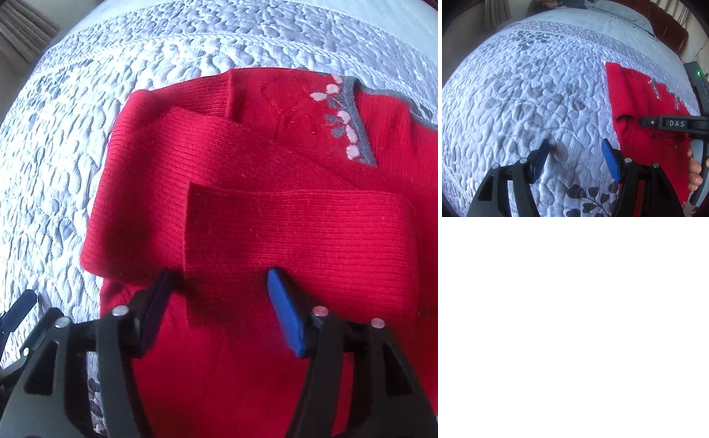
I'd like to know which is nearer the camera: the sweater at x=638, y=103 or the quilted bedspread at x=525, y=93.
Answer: I'd say the quilted bedspread.
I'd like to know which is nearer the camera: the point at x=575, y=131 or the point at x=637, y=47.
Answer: I'd say the point at x=575, y=131.
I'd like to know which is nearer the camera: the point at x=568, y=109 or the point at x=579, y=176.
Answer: I'd say the point at x=579, y=176.
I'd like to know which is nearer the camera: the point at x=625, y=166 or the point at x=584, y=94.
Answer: I'd say the point at x=625, y=166.
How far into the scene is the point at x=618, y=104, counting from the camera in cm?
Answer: 16 cm or so.
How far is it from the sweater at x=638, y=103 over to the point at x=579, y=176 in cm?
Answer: About 17 cm.
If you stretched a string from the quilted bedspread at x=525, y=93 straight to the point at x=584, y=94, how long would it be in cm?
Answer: I get 10 cm.
